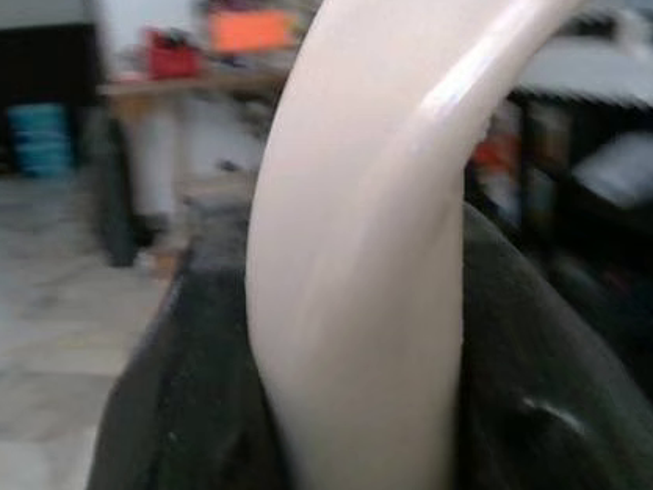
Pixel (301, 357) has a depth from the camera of 2 in.
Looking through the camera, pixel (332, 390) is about 2 in away.
